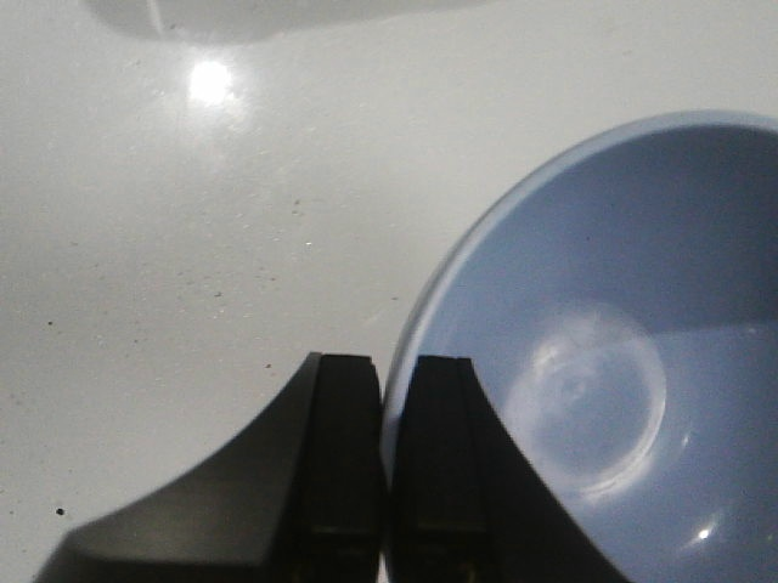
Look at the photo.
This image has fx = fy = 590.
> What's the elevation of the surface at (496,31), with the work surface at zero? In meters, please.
Relative to the work surface, the height of the surface at (496,31) is 0.00 metres.
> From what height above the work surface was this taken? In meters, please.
The camera is 0.30 metres above the work surface.
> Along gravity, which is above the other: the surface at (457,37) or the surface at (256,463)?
The one that's higher is the surface at (256,463).
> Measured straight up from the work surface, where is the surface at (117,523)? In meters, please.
The surface at (117,523) is 0.23 metres above the work surface.
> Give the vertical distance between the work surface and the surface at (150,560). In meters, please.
The surface at (150,560) is 0.23 metres above the work surface.
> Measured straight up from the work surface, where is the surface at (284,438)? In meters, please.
The surface at (284,438) is 0.21 metres above the work surface.
